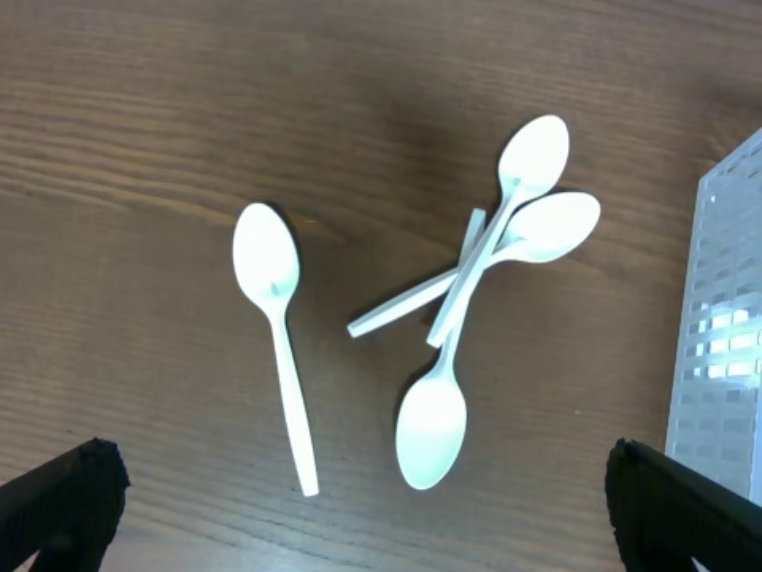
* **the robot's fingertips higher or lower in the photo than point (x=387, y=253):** lower
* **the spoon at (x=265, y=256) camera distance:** 30 cm
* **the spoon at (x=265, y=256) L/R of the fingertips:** left
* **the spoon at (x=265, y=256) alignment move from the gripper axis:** left: 5 cm, then down: 4 cm
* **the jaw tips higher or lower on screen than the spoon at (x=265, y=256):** lower
